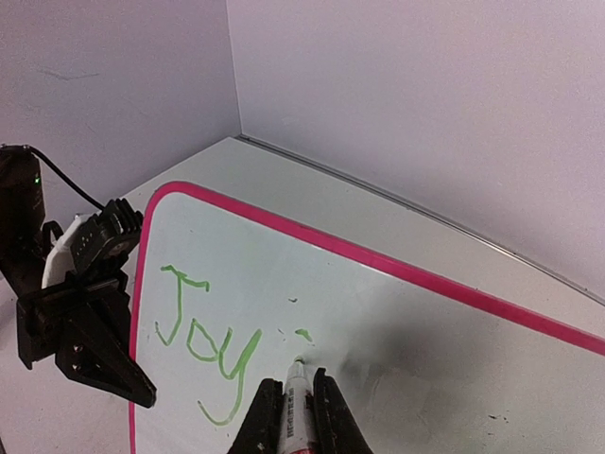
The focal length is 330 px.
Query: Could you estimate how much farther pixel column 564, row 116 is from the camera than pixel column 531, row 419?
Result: 8.6 in
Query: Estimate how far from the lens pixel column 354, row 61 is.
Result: 19.9 in
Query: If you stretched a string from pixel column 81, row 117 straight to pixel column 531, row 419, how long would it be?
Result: 27.7 in
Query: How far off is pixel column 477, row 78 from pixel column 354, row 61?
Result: 8.4 in
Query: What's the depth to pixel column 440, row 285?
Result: 4.5 in
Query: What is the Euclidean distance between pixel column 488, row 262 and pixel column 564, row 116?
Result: 9.7 in
